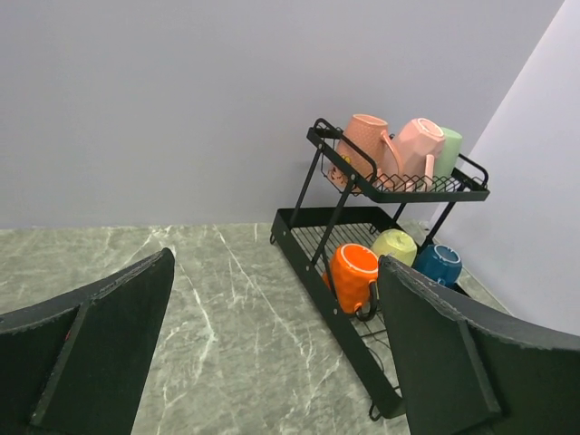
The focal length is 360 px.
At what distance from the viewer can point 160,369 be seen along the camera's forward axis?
17.86 inches

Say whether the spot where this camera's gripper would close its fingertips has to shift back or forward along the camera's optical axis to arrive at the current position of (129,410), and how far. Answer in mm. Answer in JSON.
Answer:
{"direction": "back", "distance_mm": 39}

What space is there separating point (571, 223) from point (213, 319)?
2.359 ft

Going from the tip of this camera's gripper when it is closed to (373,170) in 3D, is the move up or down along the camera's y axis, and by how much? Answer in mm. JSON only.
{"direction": "up", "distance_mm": 85}

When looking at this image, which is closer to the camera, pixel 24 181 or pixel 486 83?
pixel 24 181

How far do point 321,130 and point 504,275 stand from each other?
57.8 cm

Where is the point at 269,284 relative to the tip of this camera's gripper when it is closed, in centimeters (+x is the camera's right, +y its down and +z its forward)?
(-2.8, 9.6, 48.1)

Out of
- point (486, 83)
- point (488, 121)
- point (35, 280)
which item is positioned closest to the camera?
point (35, 280)

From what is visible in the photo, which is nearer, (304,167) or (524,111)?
(304,167)

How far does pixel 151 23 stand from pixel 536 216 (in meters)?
0.822

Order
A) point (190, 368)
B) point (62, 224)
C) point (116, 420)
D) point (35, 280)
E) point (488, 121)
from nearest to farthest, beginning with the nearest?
point (116, 420) < point (190, 368) < point (35, 280) < point (62, 224) < point (488, 121)

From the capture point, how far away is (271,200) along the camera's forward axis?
74.9cm

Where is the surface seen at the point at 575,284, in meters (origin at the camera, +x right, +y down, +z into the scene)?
(0.575, 0.129, 0.702)

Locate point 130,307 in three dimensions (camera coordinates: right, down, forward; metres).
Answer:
(-0.049, 0.027, 0.110)

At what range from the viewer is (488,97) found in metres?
0.803

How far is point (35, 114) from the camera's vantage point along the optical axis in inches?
19.38

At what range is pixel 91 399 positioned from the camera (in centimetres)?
8.9

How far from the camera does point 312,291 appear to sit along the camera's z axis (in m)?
0.603

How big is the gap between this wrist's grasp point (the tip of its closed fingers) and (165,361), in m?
0.390

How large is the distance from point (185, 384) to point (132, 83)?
42.6 centimetres

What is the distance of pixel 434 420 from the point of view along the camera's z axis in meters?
0.091

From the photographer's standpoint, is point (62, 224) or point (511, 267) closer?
point (62, 224)

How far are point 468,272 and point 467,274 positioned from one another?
17 mm

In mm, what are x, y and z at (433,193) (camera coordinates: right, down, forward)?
(216, -39, 527)

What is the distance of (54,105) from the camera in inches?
19.48

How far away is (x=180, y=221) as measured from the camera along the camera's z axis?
69.4 cm

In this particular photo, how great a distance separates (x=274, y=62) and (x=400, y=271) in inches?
20.97
